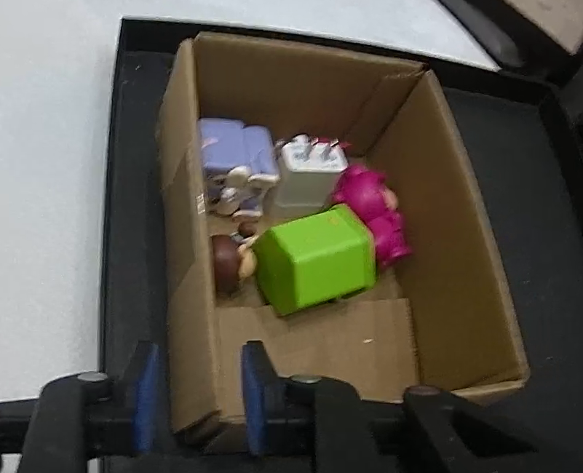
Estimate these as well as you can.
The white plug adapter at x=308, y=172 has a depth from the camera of 316 mm.
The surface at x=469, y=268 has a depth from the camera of 286 mm.
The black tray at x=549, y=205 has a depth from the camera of 460 mm.
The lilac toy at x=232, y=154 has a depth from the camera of 304 mm.
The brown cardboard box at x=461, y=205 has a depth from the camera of 293 mm.
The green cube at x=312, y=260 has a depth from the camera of 284 mm.
